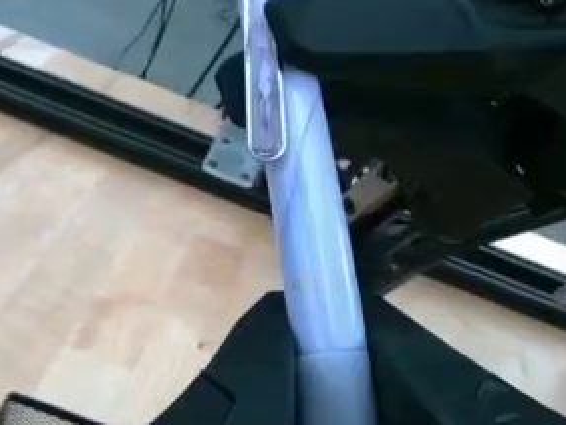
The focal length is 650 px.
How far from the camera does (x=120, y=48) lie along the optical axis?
299.8 centimetres

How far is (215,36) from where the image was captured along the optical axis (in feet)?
11.366

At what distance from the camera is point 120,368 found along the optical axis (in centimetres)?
40.2

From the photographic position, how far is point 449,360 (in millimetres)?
79

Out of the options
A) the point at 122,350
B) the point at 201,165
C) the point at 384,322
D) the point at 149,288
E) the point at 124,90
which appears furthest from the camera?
the point at 124,90

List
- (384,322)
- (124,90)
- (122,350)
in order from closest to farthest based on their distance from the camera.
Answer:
(384,322), (122,350), (124,90)

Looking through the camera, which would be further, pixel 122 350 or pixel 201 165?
pixel 201 165

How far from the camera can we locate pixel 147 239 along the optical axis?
515 millimetres

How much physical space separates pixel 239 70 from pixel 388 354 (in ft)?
0.182

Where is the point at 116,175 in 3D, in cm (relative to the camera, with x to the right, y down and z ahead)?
(-15.0, -3.3, 56.9)

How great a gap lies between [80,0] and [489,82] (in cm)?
352.9

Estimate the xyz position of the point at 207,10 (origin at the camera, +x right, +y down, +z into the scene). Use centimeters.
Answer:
(-44.6, -118.2, 373.1)

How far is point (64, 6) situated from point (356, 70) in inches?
134.37

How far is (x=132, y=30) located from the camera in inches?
126.11

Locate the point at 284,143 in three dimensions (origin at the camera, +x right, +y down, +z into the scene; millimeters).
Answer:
(0, -11, 104)

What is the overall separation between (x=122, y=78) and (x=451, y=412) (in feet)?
2.331

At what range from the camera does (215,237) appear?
1.804 feet

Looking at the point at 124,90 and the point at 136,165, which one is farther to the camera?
the point at 124,90

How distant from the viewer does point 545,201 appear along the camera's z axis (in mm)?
154

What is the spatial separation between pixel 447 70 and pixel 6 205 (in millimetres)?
446

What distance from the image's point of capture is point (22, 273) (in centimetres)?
43.7

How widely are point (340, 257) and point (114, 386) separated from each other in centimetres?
32.7

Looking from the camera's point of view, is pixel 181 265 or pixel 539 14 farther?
pixel 181 265
